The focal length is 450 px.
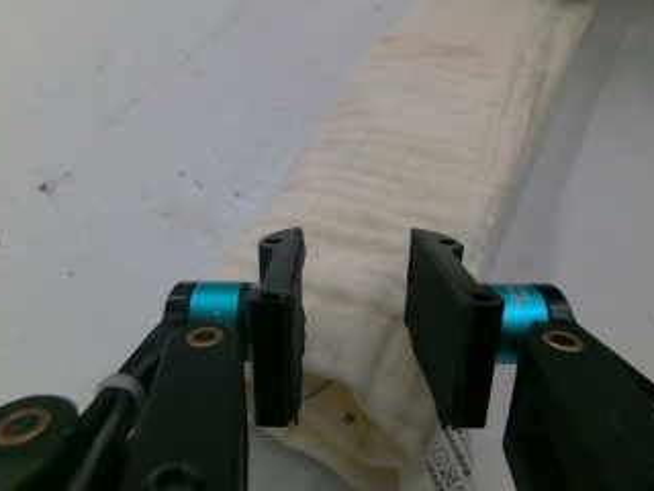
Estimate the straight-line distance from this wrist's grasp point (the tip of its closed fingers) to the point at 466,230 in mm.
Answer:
40

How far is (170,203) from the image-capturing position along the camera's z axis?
166mm

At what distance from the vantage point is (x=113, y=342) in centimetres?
13.5

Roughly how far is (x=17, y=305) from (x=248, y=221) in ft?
0.263

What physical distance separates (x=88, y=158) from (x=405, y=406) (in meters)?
0.156

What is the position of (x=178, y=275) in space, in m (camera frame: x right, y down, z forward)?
(-0.050, 0.010, 0.149)

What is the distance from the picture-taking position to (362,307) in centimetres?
10.6

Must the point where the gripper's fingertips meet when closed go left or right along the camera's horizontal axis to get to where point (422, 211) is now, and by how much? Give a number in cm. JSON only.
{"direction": "right", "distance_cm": 2.2}

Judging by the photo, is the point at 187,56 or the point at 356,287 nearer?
the point at 356,287

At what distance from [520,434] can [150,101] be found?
7.59 inches

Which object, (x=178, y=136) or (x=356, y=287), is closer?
(x=356, y=287)

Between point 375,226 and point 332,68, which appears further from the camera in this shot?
point 332,68

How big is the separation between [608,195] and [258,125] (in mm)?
145

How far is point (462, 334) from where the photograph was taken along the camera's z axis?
7.4 cm

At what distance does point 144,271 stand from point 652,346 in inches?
6.61

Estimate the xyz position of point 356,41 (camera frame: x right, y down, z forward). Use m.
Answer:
(0.015, -0.105, 0.230)

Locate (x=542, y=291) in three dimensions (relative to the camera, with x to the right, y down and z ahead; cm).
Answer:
(4.0, 0.9, 8.4)

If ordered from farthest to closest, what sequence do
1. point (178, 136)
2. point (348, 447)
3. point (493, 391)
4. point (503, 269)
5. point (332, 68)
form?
point (332, 68) > point (178, 136) > point (503, 269) > point (493, 391) > point (348, 447)

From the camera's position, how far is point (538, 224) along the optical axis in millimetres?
168

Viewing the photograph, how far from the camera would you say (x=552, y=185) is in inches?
7.09

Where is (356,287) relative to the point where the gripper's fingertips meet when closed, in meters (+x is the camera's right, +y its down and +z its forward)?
(0.001, 0.003, -0.004)

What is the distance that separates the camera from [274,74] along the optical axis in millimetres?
212

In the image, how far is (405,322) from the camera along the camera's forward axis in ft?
0.345

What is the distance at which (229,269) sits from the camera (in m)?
0.124

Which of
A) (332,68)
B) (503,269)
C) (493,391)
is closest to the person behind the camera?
(493,391)

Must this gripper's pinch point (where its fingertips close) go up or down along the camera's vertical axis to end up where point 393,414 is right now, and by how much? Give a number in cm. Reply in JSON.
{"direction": "down", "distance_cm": 2.8}

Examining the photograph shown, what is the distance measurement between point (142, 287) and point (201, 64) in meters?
0.123
